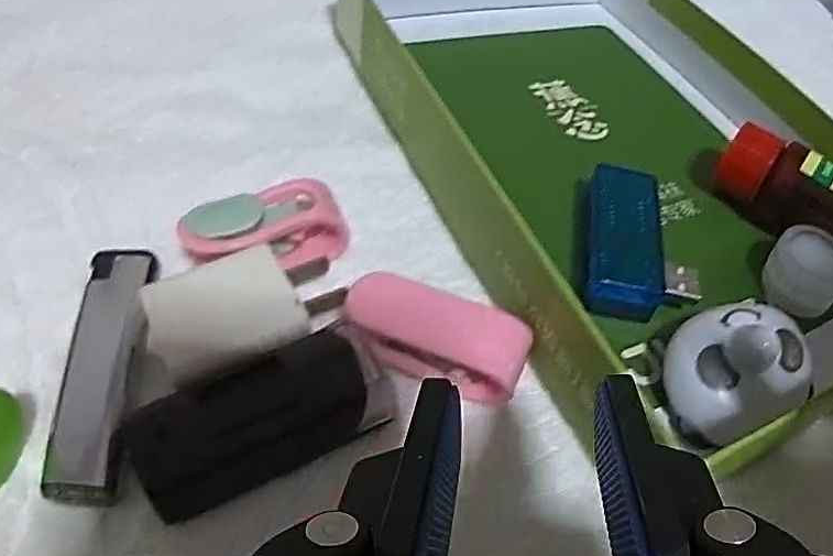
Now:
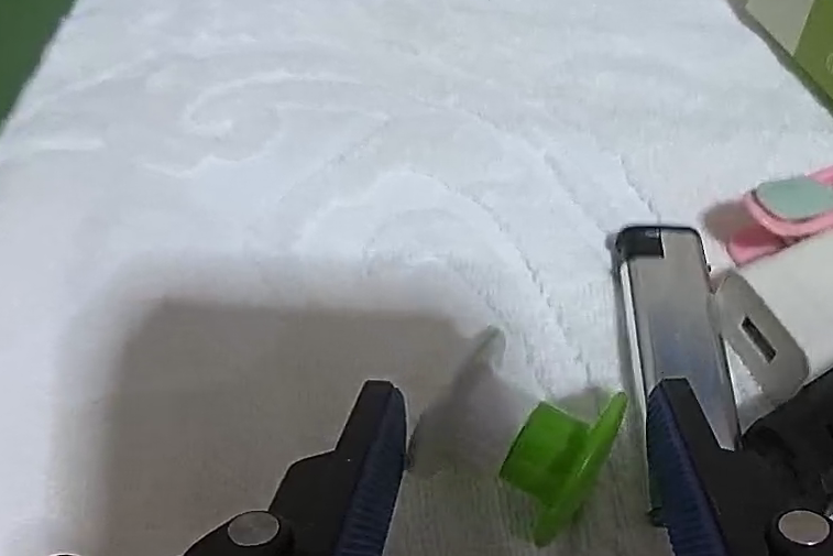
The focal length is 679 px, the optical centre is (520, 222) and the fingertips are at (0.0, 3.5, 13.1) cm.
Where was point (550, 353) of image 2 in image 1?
[16, 364]
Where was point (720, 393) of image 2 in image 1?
[111, 399]
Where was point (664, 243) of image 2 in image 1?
[114, 267]
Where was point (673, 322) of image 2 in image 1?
[98, 335]
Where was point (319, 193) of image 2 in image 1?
out of view
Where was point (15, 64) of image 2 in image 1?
out of view
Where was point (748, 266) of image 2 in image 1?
[160, 284]
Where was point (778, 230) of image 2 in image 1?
[198, 248]
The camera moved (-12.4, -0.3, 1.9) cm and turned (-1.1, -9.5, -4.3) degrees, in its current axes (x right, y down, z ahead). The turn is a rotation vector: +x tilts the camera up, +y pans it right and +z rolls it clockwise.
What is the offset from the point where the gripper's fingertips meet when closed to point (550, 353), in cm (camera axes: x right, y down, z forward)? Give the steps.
In image 1: (16, 364)
Lens distortion: too large to triangulate
Estimated depth ≈ 15.3 cm
Right of the camera = (x − centre x) × depth ÷ focal length = (550 − 520) × 15.3 ÷ 679 = 0.7 cm
Down from the camera = (y − centre y) × depth ÷ focal length = (353 − 222) × 15.3 ÷ 679 = 3.0 cm
Offset = (right, down, depth) − fingertips = (0.7, 3.0, 15.3) − (0.0, 3.5, 13.1) = (0.7, -0.5, 2.2) cm
Between the fingers? no
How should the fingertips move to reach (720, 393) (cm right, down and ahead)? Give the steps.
In image 1: (111, 399)
Lens distortion: too large to triangulate
Estimated depth ≈ 14.2 cm
Right of the camera ≈ 4.4 cm
Down from the camera ≈ 3.8 cm
Offset = (right, down, depth) − fingertips = (4.4, 3.8, 14.2) − (0.0, 3.5, 13.1) = (4.4, 0.3, 1.1) cm
Between the fingers? maybe
